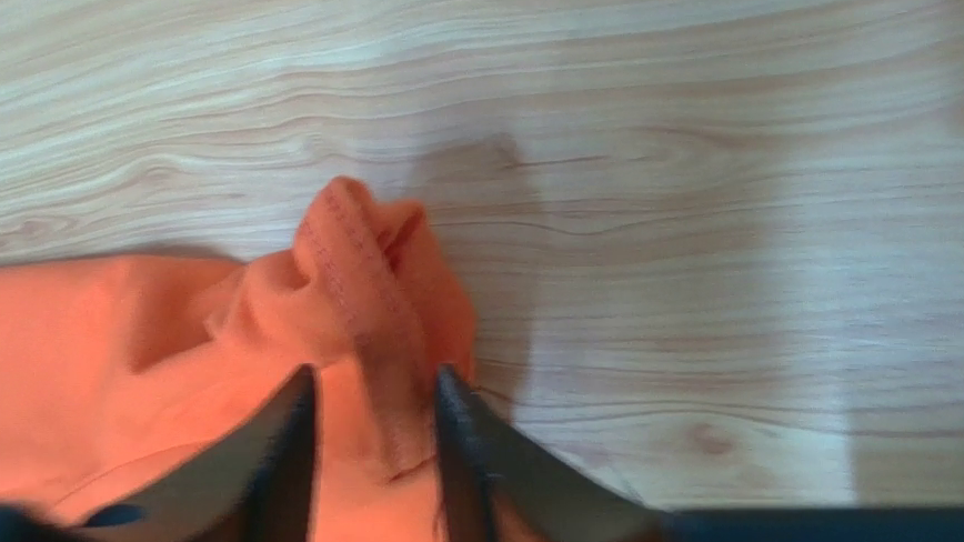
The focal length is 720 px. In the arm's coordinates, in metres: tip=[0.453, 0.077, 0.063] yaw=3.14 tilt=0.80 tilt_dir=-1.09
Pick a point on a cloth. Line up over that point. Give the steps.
Cloth: at (19, 384)
Going straight down, the gripper lands at: (380, 372)
Offset right in the picture ≈ -0.165 m
Offset up in the picture ≈ -0.036 m
Picture right, in the arm's axes = (cos(yaw), sin(yaw)) = (cos(3.14), sin(3.14)) = (-1.000, 0.002)
Picture up, in the arm's axes = (-sin(yaw), cos(yaw)) = (-0.002, -1.000)
Move = offset right × picture right + offset up × picture up = -0.165 × (-1.000, 0.002) + (-0.036) × (-0.002, -1.000) = (0.165, 0.036) m
Target = tip + move = (0.453, 0.077) + (0.165, 0.036) = (0.618, 0.113) m
Distance to move = √(0.165² + 0.036²) = 0.169 m
Lined up before moving (within 0.02 m)? 0.169 ≥ 0.02, so no
